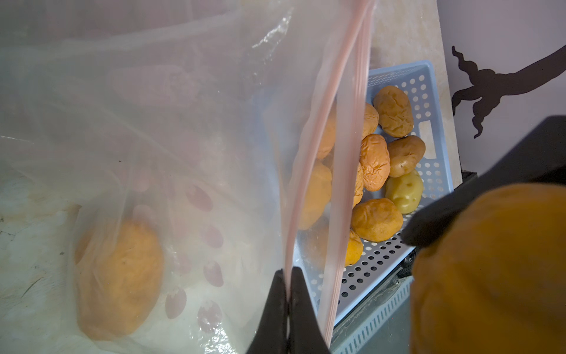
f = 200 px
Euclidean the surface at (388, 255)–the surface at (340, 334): 0.16 m
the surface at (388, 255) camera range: 0.29 m
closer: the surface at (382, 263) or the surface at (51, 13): The surface at (51, 13)
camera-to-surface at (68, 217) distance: 0.18 m
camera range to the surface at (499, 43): 0.50 m
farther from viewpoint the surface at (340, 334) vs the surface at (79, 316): The surface at (340, 334)
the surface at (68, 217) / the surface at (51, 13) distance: 0.17 m
